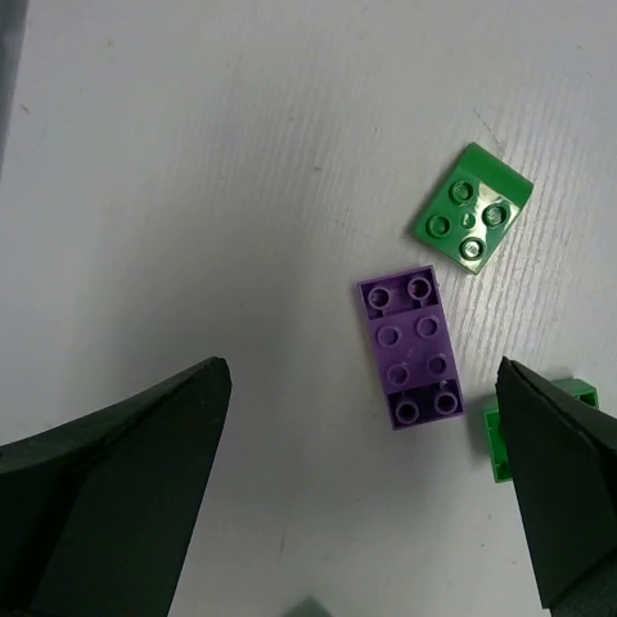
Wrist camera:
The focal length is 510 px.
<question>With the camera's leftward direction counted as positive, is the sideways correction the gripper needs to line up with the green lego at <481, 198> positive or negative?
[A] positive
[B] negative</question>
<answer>B</answer>
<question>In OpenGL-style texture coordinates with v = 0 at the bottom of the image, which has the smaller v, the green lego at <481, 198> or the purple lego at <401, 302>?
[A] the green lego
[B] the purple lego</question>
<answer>B</answer>
